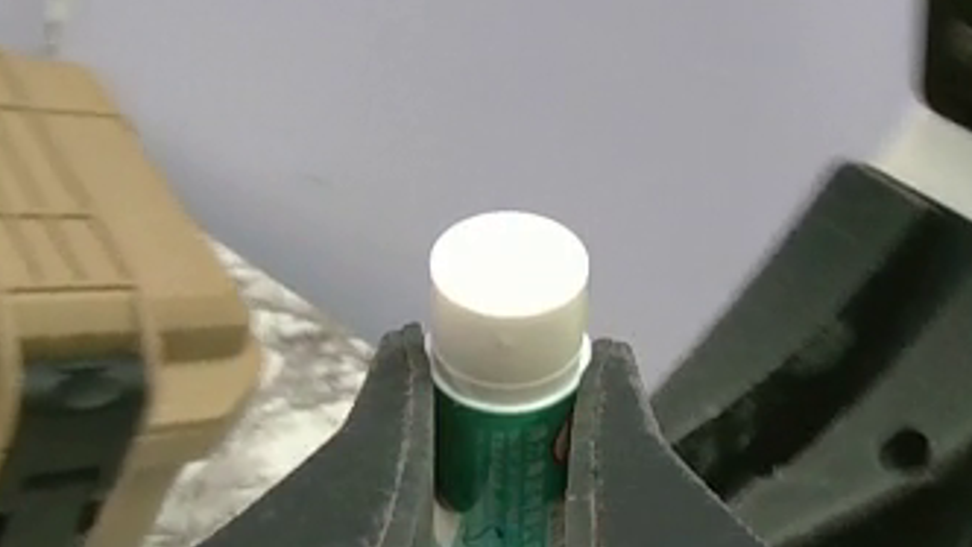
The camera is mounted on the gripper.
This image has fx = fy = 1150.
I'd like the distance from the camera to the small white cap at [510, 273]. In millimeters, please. It's roughly 125 mm from the lens.
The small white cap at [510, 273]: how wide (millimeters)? Approximately 17 mm.
